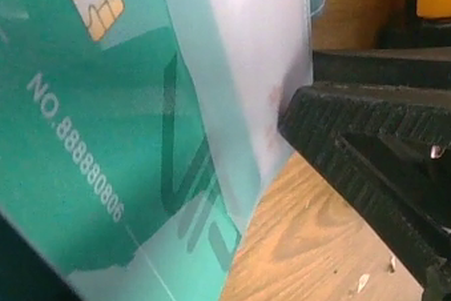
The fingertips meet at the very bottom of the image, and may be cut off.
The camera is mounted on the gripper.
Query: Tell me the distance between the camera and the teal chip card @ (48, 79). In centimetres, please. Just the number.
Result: 6.6
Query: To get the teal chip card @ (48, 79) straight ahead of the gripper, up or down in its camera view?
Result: up
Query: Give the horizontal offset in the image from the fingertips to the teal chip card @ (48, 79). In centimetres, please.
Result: 2.9 to the left
